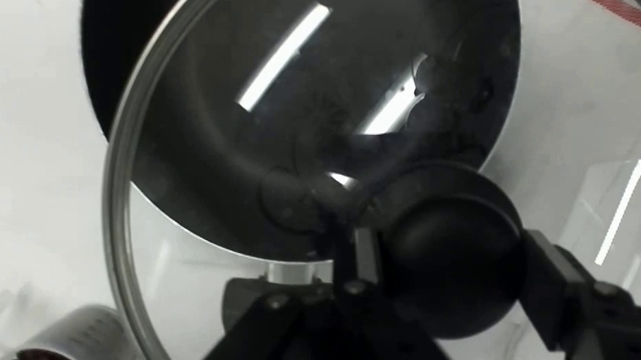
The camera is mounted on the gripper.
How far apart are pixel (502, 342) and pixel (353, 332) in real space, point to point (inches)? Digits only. 14.6
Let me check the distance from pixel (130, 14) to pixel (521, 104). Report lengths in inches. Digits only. 11.1
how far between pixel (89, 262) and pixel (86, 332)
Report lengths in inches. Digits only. 2.8
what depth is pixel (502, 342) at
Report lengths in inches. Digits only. 16.8
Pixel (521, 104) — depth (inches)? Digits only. 15.2
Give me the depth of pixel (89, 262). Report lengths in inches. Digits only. 17.6
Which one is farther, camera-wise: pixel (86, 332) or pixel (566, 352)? pixel (86, 332)
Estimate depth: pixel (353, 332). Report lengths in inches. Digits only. 4.3
